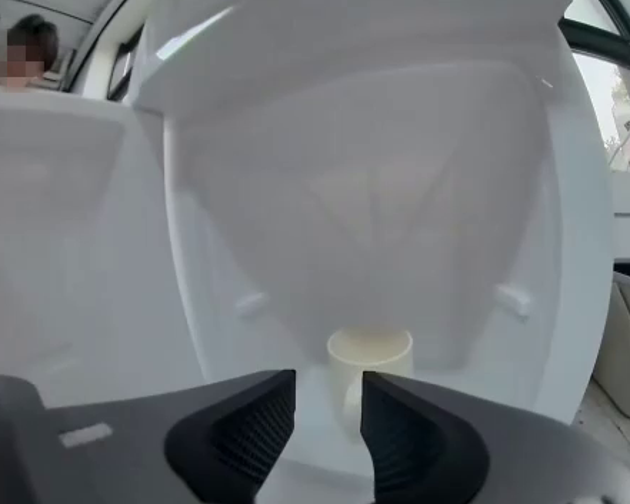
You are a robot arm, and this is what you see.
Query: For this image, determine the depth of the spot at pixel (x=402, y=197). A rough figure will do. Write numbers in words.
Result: twenty-three centimetres
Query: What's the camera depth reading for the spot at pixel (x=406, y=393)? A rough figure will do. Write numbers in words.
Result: seven centimetres
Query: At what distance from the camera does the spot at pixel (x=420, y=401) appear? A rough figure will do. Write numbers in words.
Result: six centimetres
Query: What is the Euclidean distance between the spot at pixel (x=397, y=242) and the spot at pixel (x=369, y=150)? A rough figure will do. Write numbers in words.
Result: eleven centimetres
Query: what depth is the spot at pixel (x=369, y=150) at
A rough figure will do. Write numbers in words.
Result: twenty-three centimetres
